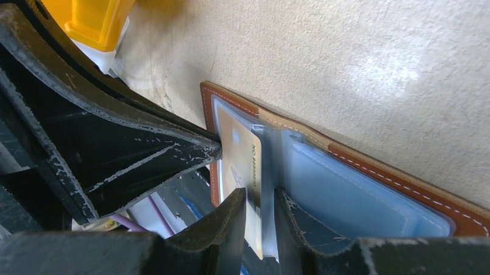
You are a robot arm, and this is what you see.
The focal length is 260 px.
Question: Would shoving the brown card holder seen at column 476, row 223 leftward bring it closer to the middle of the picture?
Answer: yes

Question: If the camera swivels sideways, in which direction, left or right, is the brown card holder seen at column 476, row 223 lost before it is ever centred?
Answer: left

